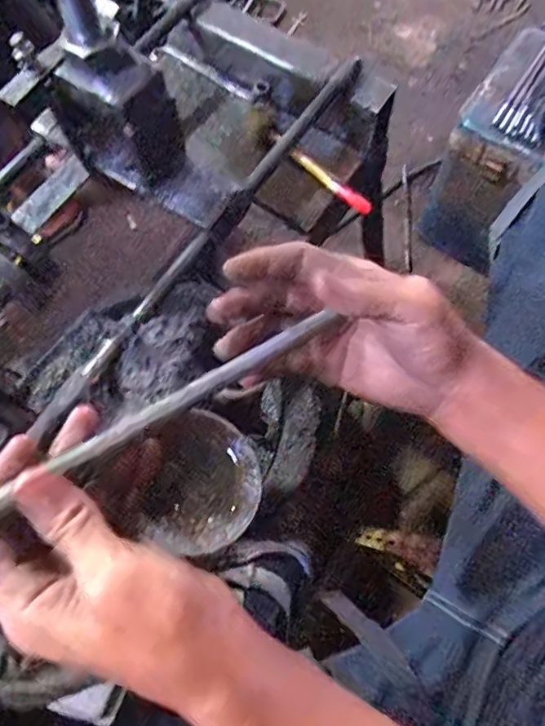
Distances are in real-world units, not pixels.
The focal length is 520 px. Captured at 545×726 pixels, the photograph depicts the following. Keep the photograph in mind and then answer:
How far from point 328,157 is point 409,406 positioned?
385mm

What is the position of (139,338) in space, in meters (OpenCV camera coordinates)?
(-0.115, -0.021, 0.449)

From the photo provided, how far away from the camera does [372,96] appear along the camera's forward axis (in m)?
0.54

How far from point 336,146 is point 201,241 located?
23.2cm

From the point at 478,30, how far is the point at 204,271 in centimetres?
155.2

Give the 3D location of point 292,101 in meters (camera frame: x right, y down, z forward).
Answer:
(0.023, -0.300, 0.595)

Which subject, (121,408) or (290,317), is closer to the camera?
(290,317)

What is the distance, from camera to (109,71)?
39.0 centimetres

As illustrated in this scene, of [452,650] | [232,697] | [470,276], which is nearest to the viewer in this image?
[232,697]

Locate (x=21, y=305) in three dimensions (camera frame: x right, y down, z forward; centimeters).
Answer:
(-20.5, -4.7, 42.4)

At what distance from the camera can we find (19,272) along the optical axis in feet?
1.35

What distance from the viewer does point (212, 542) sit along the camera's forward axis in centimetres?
43.6

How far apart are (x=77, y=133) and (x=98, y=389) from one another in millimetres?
237

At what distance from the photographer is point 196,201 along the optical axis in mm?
466

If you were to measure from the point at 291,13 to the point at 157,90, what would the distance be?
157.1 centimetres

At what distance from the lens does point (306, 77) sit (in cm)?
55.9

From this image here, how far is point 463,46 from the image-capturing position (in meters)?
1.50

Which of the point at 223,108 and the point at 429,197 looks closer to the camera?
the point at 223,108

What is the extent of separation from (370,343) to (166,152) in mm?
281

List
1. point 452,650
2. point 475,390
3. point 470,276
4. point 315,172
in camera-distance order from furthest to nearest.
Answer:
point 470,276 > point 315,172 > point 452,650 > point 475,390

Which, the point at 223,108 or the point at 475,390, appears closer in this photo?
the point at 475,390

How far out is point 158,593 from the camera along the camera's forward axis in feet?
0.70

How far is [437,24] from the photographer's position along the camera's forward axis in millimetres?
1484
